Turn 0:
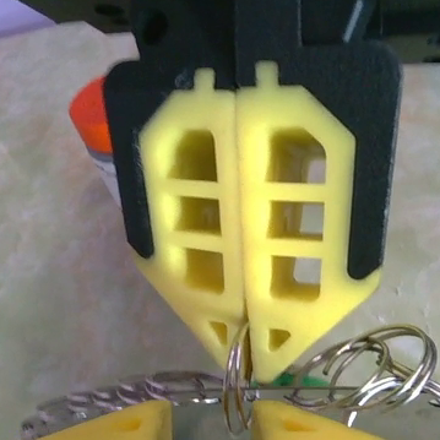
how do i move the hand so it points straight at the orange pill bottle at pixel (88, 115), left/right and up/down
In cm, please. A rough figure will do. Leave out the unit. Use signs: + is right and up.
(-6, 1)

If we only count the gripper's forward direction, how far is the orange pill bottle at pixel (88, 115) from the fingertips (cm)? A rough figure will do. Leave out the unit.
18

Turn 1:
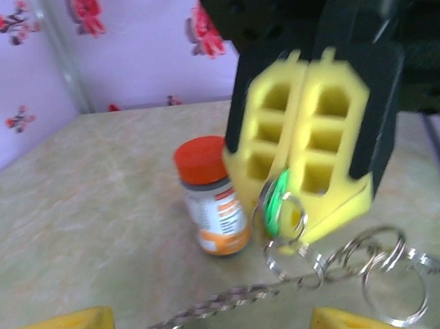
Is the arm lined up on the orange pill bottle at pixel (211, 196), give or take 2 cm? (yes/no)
No

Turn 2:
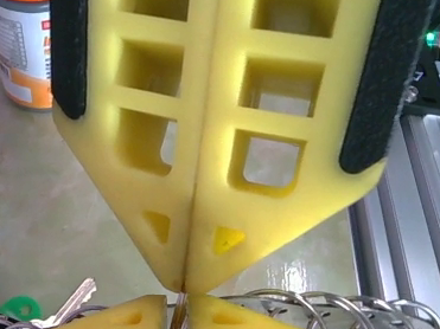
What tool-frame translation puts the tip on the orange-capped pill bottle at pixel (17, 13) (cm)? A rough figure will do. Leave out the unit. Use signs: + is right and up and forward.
(-9, 1, 18)

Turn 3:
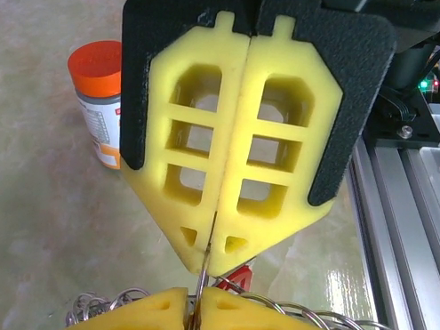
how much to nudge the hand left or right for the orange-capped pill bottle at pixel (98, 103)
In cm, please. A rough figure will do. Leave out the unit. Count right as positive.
-7

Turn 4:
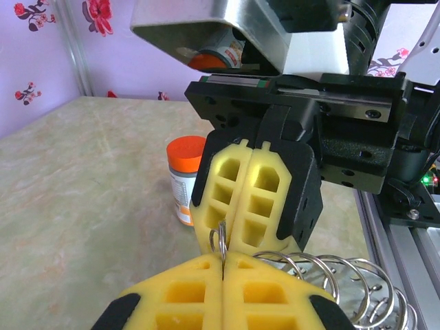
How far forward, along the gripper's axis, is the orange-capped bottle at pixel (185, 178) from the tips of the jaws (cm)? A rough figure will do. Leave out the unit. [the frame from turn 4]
19

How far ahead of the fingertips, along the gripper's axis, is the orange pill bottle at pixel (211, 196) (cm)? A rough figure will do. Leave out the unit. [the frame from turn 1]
18

